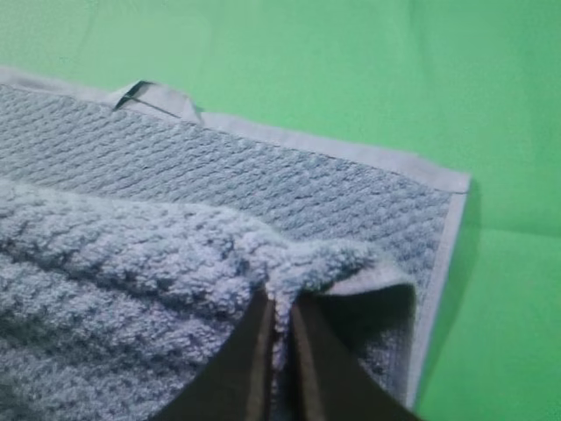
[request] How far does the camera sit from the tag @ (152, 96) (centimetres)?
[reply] Close to 29.4 cm.
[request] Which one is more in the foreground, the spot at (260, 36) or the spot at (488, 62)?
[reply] The spot at (488, 62) is nearer.
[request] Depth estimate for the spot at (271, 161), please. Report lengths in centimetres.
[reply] Depth: 26.1 cm.
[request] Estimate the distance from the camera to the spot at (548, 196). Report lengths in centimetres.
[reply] I'd estimate 23.0 cm.
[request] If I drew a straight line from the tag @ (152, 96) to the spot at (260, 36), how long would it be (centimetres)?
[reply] They're about 8.5 cm apart.
